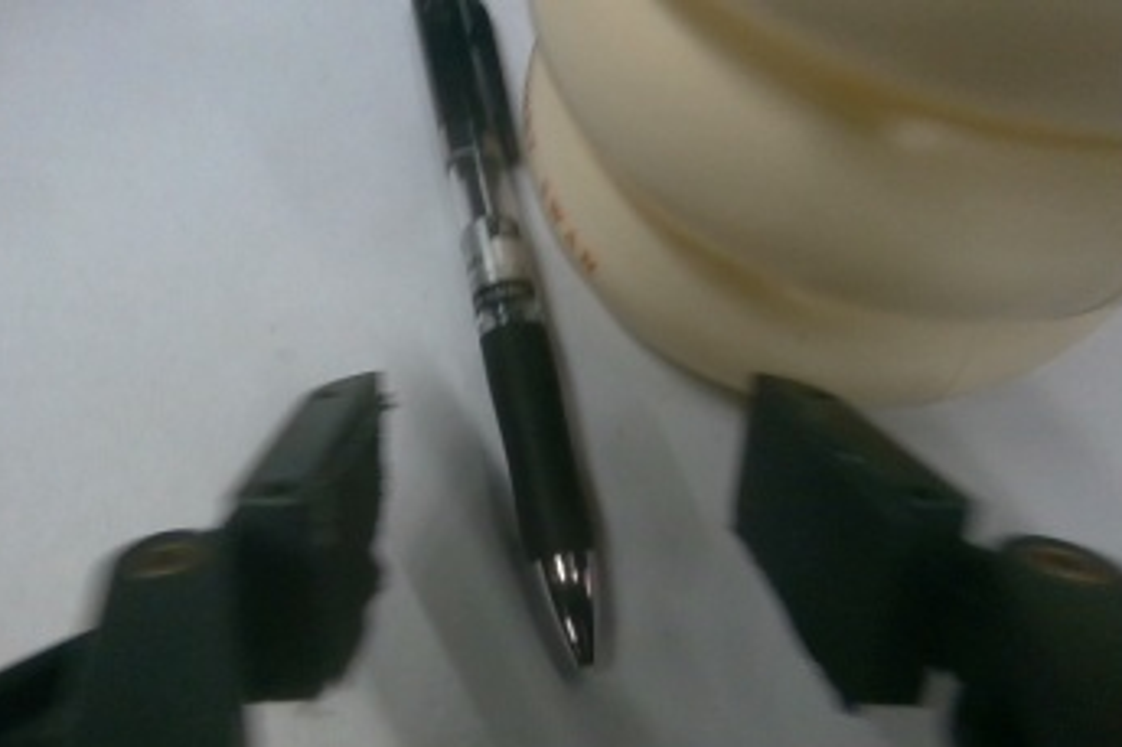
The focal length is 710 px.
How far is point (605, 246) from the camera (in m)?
0.10
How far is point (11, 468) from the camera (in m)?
0.12
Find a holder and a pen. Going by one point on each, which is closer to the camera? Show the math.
Holder: at (849, 229), depth ≈ 7.0 cm
Pen: at (530, 363), depth ≈ 11.7 cm
Compare the depths: 7.0 < 11.7
Answer: holder
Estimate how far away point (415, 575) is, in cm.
11.6
